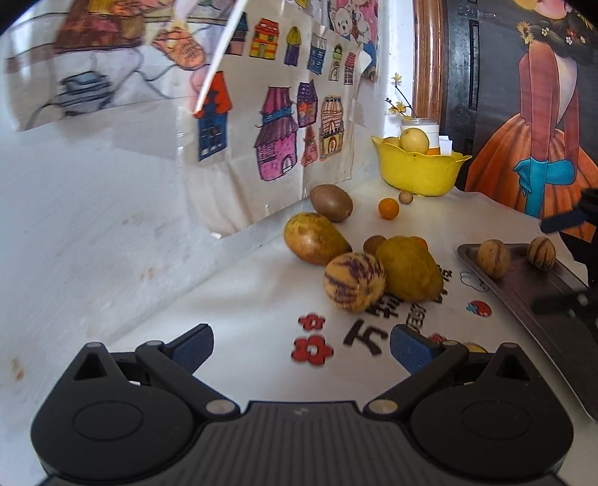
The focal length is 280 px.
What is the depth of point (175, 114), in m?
0.18
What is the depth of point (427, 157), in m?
0.45
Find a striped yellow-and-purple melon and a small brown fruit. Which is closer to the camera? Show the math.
Striped yellow-and-purple melon: pixel (354, 277), depth ≈ 21.4 cm
Small brown fruit: pixel (493, 258), depth ≈ 27.5 cm
Compare the depths: 21.4 < 27.5
Closer to the camera: striped yellow-and-purple melon
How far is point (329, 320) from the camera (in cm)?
23.1
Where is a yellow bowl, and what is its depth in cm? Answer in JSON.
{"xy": [416, 172], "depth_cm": 48.4}
